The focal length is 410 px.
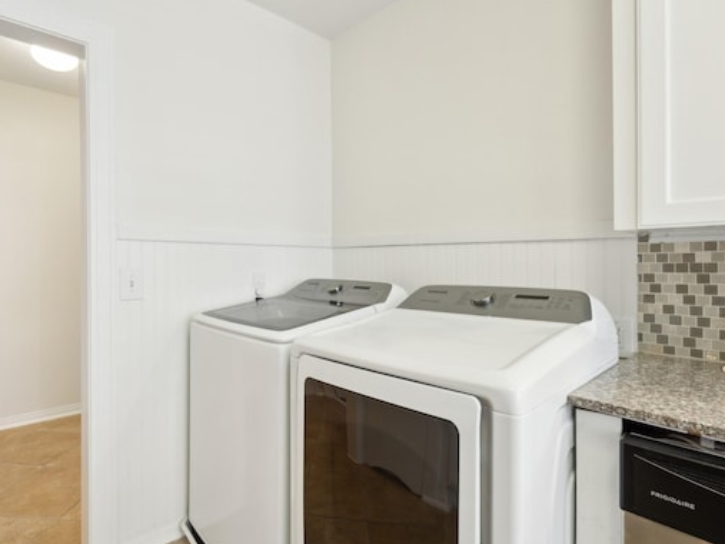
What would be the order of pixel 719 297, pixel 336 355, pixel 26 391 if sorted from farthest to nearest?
1. pixel 26 391
2. pixel 719 297
3. pixel 336 355

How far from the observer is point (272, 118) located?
2142 mm

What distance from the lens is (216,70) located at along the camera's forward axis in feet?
6.23

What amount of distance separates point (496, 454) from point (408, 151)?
1556 mm

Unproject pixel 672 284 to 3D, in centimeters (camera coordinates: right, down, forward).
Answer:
(99, 4, 139)

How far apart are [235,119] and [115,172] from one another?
2.15ft

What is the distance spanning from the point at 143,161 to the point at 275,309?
846 mm

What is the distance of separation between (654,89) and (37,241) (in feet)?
12.3

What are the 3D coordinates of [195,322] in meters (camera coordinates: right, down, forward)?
(-0.73, 0.22, 1.74)

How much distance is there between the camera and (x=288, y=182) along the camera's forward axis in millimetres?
2229

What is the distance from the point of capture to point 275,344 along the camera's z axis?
1.29m

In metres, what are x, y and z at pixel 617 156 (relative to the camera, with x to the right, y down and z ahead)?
(0.75, -0.34, 1.26)

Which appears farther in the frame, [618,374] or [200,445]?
[200,445]

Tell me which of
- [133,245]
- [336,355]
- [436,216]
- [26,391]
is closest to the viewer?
[336,355]

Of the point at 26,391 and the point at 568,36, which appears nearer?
the point at 568,36

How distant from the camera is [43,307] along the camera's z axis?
3.00 meters

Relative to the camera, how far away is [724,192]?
1098mm

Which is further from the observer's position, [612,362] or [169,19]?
[169,19]

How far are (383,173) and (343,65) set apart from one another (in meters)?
0.75

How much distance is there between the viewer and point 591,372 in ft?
3.75

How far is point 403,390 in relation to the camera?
3.05 ft

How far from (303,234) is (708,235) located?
170cm

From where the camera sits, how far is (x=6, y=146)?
2784 mm
